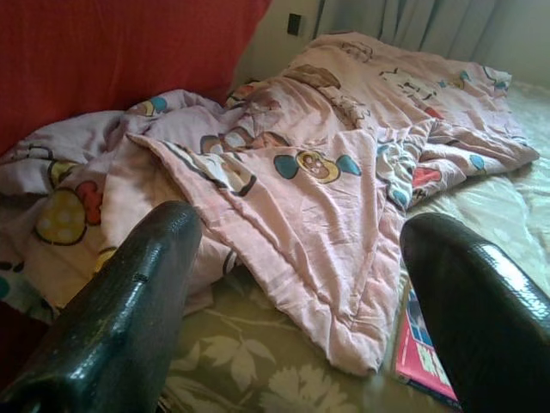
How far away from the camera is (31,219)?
0.40 metres

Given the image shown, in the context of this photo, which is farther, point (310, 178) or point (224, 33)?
point (224, 33)

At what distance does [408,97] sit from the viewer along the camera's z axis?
959 mm

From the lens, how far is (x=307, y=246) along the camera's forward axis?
1.492 ft

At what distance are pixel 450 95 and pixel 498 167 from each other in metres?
0.38

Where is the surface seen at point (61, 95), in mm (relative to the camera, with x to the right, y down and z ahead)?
(-278, -147, 448)

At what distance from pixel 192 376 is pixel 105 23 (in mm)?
439

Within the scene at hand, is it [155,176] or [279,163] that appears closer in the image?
[155,176]

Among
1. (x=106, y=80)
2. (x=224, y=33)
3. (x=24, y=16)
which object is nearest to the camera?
(x=24, y=16)

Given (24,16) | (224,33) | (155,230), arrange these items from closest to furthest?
(155,230)
(24,16)
(224,33)

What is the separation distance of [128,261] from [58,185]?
407mm

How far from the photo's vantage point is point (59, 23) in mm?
372

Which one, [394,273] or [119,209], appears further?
[394,273]

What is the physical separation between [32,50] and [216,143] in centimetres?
28.8

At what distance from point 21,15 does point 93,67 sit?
0.12 meters

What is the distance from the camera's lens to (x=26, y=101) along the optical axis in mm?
407

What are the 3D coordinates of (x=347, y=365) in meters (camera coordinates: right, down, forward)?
(0.077, 0.168, 0.370)

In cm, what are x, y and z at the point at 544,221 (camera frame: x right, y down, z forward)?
(51.7, 2.6, 66.1)

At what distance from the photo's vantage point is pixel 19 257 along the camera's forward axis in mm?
394

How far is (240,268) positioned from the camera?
44.2cm

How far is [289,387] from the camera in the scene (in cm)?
38.1

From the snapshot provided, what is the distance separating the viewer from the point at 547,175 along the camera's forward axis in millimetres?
798
